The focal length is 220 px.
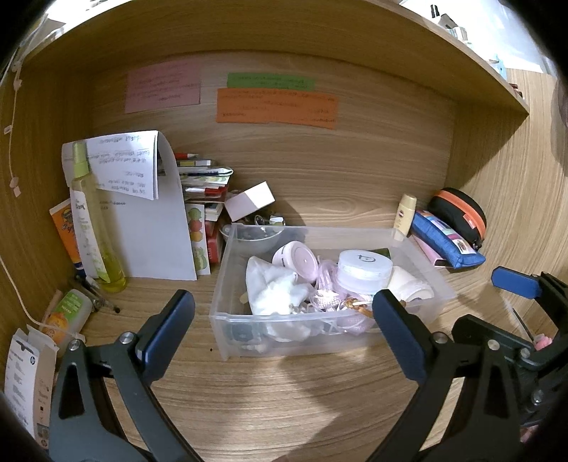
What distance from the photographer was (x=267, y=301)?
186 mm

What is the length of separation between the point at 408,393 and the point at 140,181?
35.2 centimetres

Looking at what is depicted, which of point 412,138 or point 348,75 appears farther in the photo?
point 412,138

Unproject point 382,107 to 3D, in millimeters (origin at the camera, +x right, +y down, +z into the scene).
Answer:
(191, -236, 341)

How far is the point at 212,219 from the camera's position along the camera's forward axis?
0.29 metres

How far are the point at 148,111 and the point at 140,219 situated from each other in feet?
0.65

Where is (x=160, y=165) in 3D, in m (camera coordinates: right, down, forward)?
(-0.140, -0.073, 0.211)

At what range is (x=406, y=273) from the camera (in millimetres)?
238

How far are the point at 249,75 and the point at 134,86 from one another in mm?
209

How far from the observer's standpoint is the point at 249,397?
0.514 feet

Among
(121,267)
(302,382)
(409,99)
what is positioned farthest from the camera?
(409,99)

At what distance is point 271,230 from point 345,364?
19.7 centimetres

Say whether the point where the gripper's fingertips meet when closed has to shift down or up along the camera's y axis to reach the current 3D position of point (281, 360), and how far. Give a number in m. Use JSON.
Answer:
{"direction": "down", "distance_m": 0.101}

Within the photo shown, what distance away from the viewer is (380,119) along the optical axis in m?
0.35

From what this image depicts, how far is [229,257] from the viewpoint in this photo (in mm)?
238

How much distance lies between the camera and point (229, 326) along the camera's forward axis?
16.1 cm

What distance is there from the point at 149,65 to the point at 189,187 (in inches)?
10.22

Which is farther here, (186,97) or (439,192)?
(439,192)

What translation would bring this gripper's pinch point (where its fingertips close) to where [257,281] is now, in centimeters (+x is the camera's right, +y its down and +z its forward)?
(-2.3, 1.1, 5.8)

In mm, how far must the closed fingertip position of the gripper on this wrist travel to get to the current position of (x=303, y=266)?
143

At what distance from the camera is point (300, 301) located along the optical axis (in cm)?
18.8

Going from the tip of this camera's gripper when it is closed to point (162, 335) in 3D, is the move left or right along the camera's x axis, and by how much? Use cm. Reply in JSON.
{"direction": "left", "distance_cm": 4.7}

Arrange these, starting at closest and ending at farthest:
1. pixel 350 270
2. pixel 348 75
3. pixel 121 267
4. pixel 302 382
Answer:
pixel 302 382
pixel 350 270
pixel 121 267
pixel 348 75

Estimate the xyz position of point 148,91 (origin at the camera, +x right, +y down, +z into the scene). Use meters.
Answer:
(-0.233, -0.239, 0.266)

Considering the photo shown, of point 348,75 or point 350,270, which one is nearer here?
point 350,270

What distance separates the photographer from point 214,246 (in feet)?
1.00

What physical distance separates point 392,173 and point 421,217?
112mm
